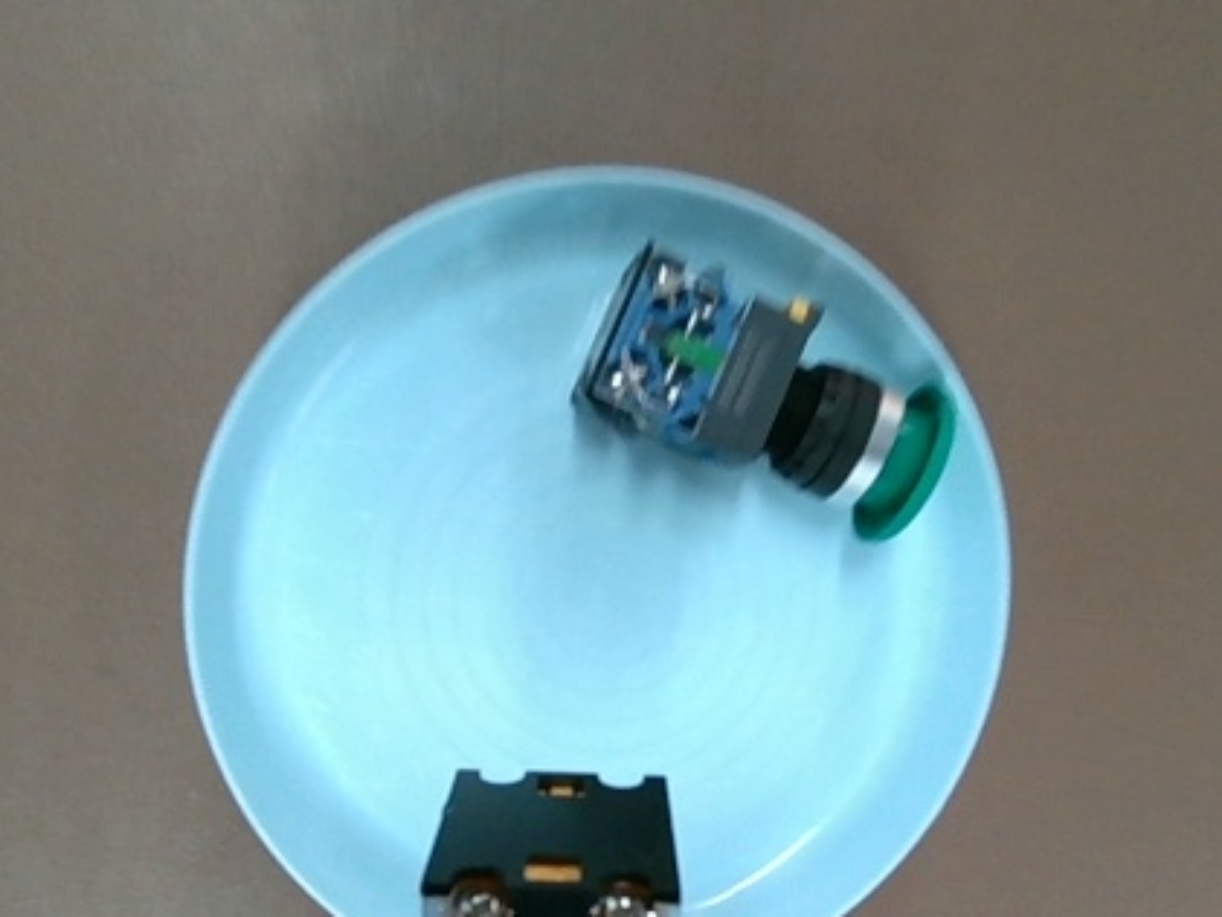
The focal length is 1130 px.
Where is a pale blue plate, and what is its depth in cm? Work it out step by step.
Position in the image: (448, 576)
Edges: (190, 550), (1008, 588)
Size in the image = √((1008 − 190)² + (588 − 550)²) = 819 px
True size ≈ 18.2 cm
Depth = focal length × true size ÷ size in the image = 1130 × 18.2 ÷ 819 = 25.1 cm
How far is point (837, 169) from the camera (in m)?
0.263
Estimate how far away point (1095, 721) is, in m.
0.299
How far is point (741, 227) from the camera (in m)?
0.244
